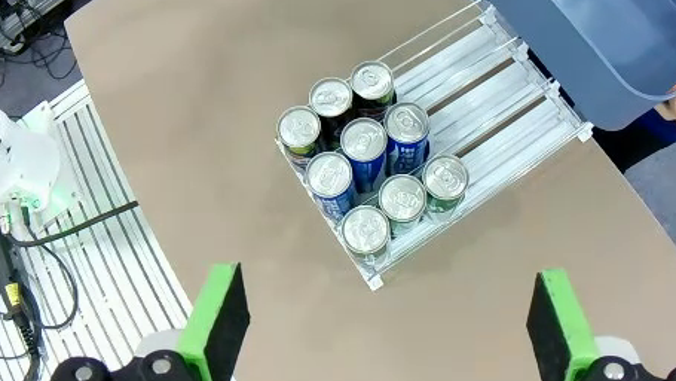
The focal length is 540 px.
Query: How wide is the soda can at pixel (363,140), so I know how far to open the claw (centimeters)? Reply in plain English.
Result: Best guess: 4.1 cm.
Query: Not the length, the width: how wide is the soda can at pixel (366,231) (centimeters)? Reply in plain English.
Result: 5.1 cm wide.
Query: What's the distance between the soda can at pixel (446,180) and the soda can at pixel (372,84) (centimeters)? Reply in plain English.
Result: Somewhere around 14.8 cm.
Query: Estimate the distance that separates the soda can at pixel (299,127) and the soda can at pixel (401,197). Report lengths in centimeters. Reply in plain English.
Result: ~14.7 cm
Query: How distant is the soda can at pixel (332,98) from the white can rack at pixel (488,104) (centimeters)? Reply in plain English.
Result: Straight line: 24.4 cm.
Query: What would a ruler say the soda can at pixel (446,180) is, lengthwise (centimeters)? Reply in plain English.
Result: It comes to about 7.0 cm.
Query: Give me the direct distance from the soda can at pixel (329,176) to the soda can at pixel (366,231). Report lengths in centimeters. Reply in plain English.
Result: Best guess: 7.3 cm.
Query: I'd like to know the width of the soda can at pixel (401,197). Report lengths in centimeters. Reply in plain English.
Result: I'd say 4.6 cm.
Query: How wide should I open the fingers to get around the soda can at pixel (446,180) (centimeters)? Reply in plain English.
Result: I'd say 4.6 cm.
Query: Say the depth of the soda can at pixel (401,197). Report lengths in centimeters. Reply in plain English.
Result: I'd estimate 57.0 cm.
